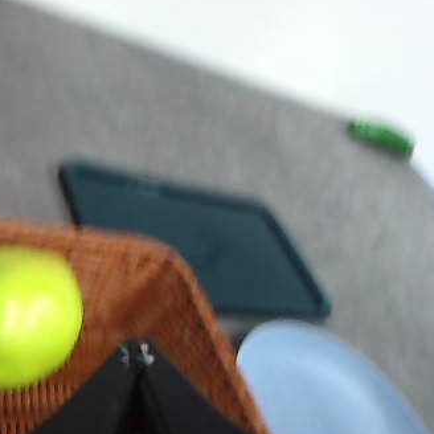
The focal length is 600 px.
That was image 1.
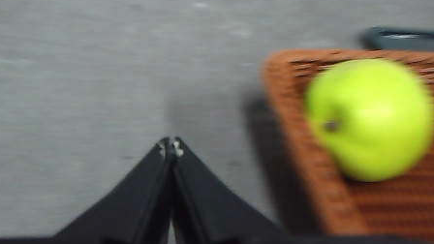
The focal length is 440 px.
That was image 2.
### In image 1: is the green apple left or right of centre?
left

